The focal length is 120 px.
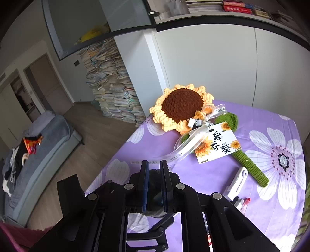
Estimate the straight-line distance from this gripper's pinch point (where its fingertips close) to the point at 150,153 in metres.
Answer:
0.19

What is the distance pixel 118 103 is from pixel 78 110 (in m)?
1.81

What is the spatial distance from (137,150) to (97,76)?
1.14 m

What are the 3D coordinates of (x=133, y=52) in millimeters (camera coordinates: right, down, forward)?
(-120, -465, 571)

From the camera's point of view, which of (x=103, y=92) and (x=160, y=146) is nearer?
(x=160, y=146)

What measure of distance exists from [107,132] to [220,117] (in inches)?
51.45

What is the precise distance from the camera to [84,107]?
2324 millimetres

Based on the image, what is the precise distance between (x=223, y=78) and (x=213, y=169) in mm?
482

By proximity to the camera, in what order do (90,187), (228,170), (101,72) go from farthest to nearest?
(101,72)
(90,187)
(228,170)

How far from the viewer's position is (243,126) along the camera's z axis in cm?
27.9

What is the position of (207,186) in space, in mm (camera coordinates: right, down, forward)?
(111, 111, 212)

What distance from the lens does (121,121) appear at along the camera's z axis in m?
1.43

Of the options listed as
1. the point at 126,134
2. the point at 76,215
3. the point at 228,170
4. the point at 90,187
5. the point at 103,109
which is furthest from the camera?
the point at 103,109

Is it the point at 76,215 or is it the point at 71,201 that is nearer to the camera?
the point at 76,215

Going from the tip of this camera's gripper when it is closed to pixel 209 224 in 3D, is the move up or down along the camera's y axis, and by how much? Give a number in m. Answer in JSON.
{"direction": "down", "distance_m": 0.018}

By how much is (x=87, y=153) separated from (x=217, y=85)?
1.36m

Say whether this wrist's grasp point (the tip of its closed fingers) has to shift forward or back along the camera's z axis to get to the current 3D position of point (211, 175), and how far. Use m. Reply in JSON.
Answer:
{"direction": "forward", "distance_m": 0.096}

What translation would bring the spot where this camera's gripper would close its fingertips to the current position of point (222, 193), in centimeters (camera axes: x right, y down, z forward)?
(13.6, 8.6, 6.0)

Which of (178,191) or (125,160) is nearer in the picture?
(178,191)

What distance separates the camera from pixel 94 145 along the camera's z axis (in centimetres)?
126.6

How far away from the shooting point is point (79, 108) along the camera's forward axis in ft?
8.11

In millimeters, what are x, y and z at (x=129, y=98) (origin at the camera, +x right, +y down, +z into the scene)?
(-225, -310, 1068)

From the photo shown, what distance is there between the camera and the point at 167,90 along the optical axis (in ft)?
1.36

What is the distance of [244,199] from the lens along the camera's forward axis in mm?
159

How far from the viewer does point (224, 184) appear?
0.20 meters

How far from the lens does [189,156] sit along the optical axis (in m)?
0.28

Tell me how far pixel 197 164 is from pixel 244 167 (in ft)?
0.37
